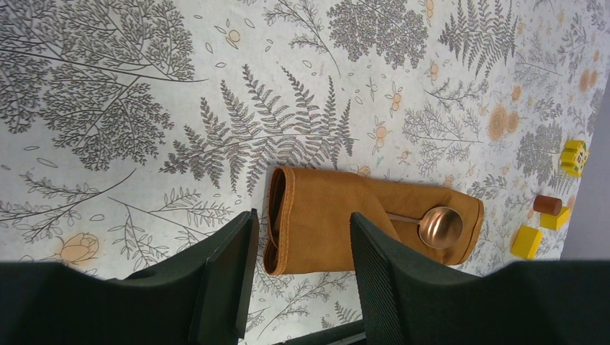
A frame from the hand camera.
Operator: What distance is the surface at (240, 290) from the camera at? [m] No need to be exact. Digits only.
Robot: 0.11
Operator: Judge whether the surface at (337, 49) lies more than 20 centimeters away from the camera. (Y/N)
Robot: Y
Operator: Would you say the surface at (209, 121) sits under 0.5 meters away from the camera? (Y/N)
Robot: Y
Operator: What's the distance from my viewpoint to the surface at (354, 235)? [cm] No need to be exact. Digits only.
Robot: 13
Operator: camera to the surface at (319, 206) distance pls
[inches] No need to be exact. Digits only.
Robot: 10
